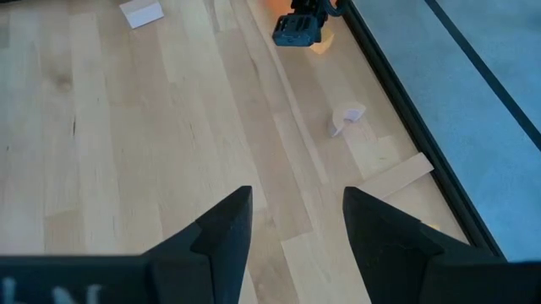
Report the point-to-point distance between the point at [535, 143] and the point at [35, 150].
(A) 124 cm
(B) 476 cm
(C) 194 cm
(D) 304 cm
C

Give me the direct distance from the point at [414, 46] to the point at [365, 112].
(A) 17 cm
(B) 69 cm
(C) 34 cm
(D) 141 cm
D

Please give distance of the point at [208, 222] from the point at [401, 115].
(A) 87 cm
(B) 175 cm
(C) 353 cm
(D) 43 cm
D

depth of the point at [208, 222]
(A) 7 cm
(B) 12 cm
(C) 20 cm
A

